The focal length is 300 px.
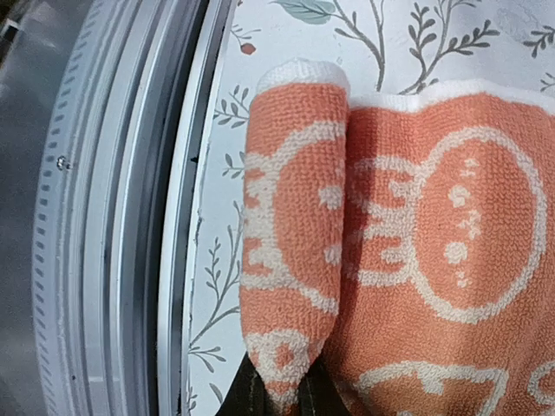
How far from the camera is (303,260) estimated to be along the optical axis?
0.07m

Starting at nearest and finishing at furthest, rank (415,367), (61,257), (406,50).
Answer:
(415,367) → (406,50) → (61,257)

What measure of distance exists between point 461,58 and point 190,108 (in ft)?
0.44

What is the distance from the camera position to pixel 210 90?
15.7 cm

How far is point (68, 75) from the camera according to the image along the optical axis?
0.614 ft

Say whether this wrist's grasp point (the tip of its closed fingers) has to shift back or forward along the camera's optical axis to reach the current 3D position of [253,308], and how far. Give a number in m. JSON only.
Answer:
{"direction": "back", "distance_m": 0.018}

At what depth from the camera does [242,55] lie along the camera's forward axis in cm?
12.1

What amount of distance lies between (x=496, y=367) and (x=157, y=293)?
15.8 centimetres

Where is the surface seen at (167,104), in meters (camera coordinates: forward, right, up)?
(0.152, -0.063, 0.057)

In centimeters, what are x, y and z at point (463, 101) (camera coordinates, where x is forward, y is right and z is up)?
(6.6, 5.0, 2.8)

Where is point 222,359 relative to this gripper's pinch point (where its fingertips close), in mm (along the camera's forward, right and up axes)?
(17, -25, -11)

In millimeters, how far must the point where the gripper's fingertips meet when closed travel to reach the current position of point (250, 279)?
38

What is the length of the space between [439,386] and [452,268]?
33 millimetres

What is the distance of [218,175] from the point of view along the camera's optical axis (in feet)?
0.39

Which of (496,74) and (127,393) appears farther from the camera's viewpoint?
(127,393)

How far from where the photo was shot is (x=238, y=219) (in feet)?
0.37

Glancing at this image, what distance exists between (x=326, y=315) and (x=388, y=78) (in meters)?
0.08

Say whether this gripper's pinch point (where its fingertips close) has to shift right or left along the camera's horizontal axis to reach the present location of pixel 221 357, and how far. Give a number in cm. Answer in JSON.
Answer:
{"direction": "left", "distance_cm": 2.5}

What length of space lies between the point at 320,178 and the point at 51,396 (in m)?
0.29

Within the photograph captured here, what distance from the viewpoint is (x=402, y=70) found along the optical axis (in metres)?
0.10

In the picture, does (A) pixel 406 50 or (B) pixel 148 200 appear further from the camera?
(B) pixel 148 200

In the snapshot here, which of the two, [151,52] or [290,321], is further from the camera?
[151,52]

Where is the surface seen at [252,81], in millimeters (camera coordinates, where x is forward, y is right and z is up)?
(117, -11, 53)

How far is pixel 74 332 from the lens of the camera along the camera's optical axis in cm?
15.2

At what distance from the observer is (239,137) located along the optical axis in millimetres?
117

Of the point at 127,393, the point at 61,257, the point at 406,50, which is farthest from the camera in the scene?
the point at 61,257

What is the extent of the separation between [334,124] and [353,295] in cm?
4.8
